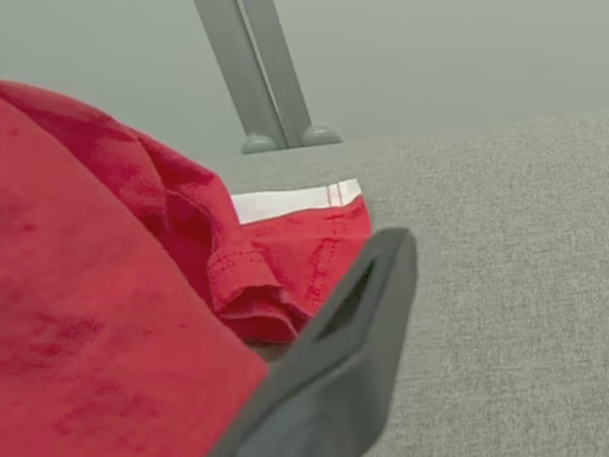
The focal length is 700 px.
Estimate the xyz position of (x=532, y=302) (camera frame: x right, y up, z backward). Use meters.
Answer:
(0.087, -0.030, -0.264)

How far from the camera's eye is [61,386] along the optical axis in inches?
8.18

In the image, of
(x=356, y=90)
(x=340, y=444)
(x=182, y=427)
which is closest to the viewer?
(x=340, y=444)

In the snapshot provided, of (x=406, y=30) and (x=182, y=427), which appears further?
(x=406, y=30)

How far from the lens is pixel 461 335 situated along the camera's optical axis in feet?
0.859

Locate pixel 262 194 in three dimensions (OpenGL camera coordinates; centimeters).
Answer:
(-2.0, 1.8, -39.8)

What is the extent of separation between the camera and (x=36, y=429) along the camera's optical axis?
0.204 meters

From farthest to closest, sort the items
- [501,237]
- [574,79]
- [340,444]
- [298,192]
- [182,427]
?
1. [574,79]
2. [298,192]
3. [501,237]
4. [182,427]
5. [340,444]

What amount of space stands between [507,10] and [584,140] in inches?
13.98

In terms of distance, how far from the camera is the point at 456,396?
0.785 feet

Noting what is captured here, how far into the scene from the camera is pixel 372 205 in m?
0.364

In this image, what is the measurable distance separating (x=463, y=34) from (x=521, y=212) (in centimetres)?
43.4

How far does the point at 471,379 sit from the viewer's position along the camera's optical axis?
243mm

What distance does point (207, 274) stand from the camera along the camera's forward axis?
0.906ft

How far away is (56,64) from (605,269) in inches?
26.99

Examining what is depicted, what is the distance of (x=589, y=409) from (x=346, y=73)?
0.587m

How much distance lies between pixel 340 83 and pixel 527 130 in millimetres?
380

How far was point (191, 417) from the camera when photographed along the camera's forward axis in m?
0.209

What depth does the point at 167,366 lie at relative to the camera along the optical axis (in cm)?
21.1

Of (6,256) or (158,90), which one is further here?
(158,90)

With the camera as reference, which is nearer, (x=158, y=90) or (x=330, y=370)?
(x=330, y=370)

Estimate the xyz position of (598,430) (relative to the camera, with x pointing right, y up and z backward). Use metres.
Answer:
(0.090, -0.064, -0.208)

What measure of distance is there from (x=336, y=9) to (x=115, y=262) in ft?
1.838
